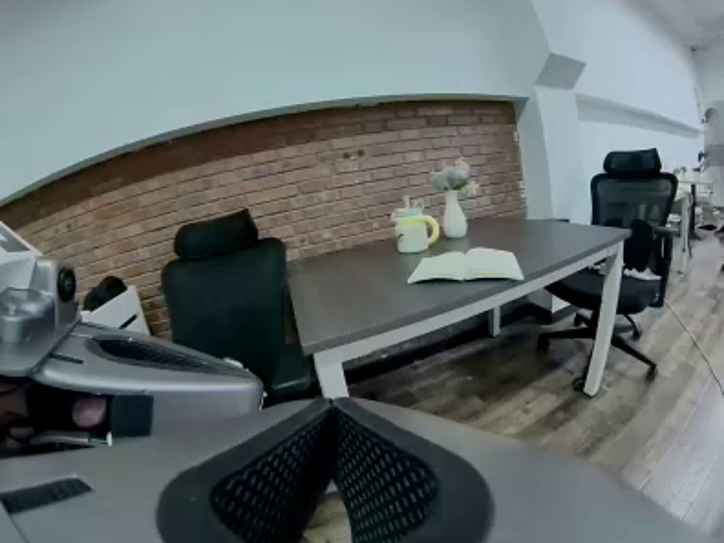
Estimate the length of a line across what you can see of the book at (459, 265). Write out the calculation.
True size ≈ 29.0 cm
Edge pixels: (417, 266), (518, 264)
Size in pixels = √((518 − 417)² + (266 − 264)²) = 101 px
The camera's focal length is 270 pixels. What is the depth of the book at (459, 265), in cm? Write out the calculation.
Distance = focal length × true size / size in pixels = 270 × 29.0 / 101 = 77.5 cm
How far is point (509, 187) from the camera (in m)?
1.55
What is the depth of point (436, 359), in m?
1.56
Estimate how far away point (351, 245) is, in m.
1.37
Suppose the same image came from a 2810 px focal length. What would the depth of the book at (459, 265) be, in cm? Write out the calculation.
Distance = focal length × true size / size in pixels = 2810 × 29.0 / 101 = 806.8 cm
